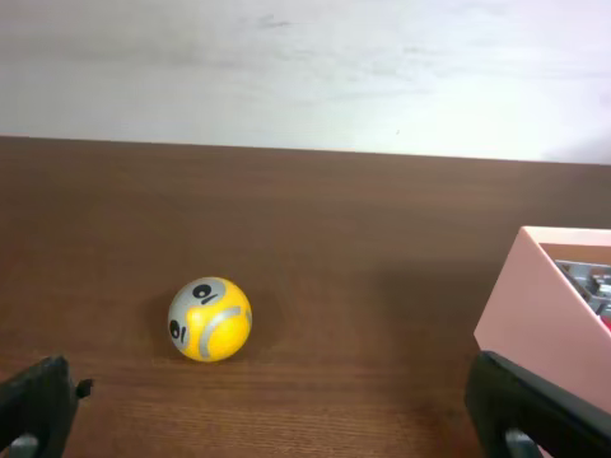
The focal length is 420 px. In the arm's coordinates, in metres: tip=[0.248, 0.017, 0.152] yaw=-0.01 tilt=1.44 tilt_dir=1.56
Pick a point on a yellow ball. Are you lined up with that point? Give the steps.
Yellow ball: pixel (210, 311)
Where the gripper would land if lowered vertically: below the image
Error right in the image ≈ -0.039 m
Error up in the image ≈ 0.138 m
Image right, in the arm's axes = (cos(yaw), sin(yaw)) = (cos(-0.01), sin(-0.01)) = (1.000, -0.010)
Image up, in the arm's axes = (-sin(yaw), cos(yaw)) = (0.010, 1.000)
Move = error right · image right + error up · image up = -0.039 · (1.000, -0.010) + 0.138 · (0.010, 1.000) = (-0.038, 0.138) m
Goal = tip + move = (0.248, 0.017) + (-0.038, 0.138) = (0.210, 0.155) m
Distance to move = √((-0.038)² + 0.138²) = 0.143 m
Lined up (within 0.02 m)? 0.143 ≥ 0.02, so no
